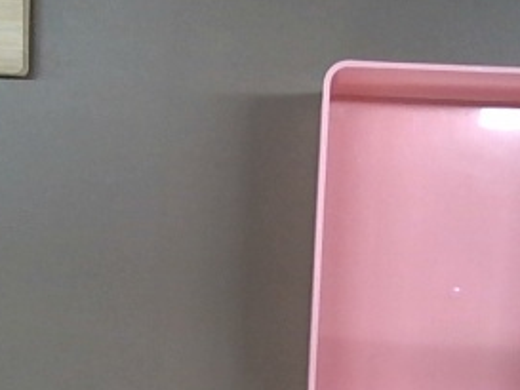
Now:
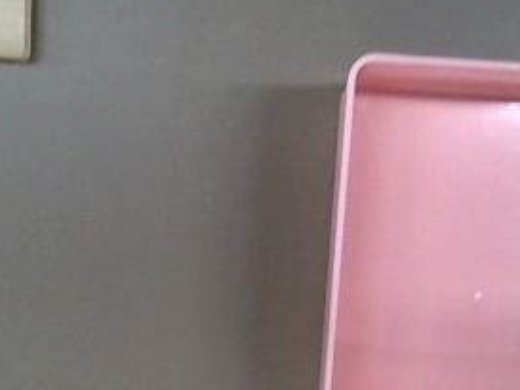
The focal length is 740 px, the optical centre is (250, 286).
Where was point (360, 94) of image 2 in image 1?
[337, 100]
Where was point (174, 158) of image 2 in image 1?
[165, 165]
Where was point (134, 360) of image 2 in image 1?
[130, 359]
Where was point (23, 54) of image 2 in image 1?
[22, 70]
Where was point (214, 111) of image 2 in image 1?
[202, 120]
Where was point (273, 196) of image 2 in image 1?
[259, 200]
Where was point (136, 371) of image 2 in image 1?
[132, 370]
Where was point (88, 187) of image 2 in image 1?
[84, 194]
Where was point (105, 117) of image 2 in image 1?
[99, 127]
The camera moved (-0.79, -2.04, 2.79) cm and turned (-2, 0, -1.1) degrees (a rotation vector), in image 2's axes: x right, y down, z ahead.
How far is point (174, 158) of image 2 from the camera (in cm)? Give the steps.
In image 1: (165, 165)
Lens distortion: small
With the camera's turn undone = (165, 165) rotated by (2, 0, 1.1) degrees = (167, 137)
Shift in y = 137 - 158 = -21 px
Pixels from centre = 137 - 286 = -149 px
Depth = (focal length × move down - pixels from centre × move ahead) / shift = (740 × (-2.04) - (-149) × 2.79) / (-21) = (-1509.6 - (-415.71)) / (-21) = -1093.89 / (-21) = 52.1 cm
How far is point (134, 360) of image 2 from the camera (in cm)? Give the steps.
In image 1: (130, 359)
Lens distortion: small
With the camera's turn undone = (130, 359) rotated by (2, 0, 1.1) degrees = (129, 331)
Shift in y = 331 - 360 = -29 px
Pixels from centre = 331 - 286 = 45 px
Depth = (focal length × move down - pixels from centre × move ahead) / shift = (740 × (-2.04) - 45 × 2.79) / (-29) = (-1509.6 - 125.55) / (-29) = -1635.15 / (-29) = 56.4 cm
